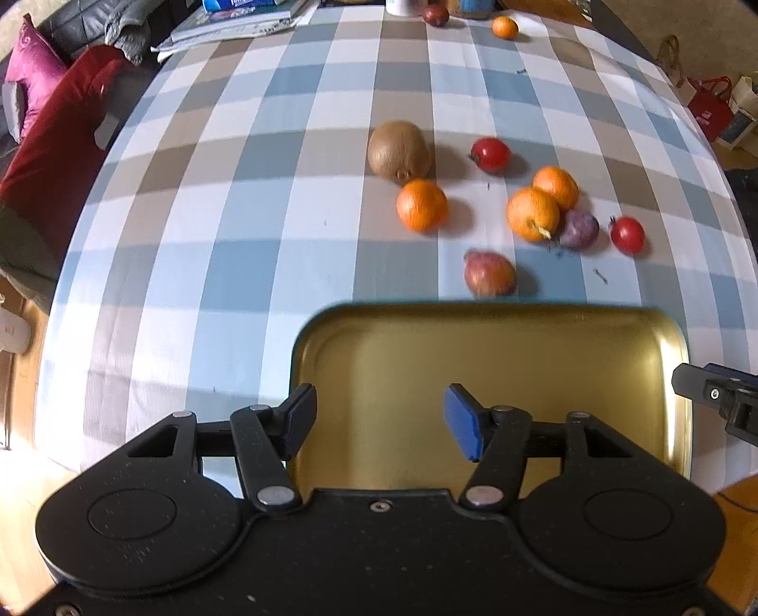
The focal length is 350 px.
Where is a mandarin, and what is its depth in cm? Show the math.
Location: (421, 203)
Edges: (409, 182), (434, 229)
Size in pixels = sqrt((434 - 409)^2 + (229 - 182)^2) = 53 px
Physical size ≈ 4.0 cm
Distance = focal length * physical size / size in pixels = 350 * 4.0 / 53 = 26.4 cm
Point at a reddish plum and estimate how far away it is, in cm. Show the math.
Location: (489, 273)
Edges: (490, 250), (490, 297)
Size in pixels = 297 - 250 = 47 px
Physical size ≈ 3.3 cm
Distance = focal length * physical size / size in pixels = 350 * 3.3 / 47 = 24.6 cm
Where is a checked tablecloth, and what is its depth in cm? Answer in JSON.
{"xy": [238, 213], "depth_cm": 28.8}
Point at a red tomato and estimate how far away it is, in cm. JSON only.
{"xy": [491, 153], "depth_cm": 27.1}
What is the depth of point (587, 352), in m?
0.241
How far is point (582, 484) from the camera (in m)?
0.058
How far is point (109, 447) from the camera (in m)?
0.225
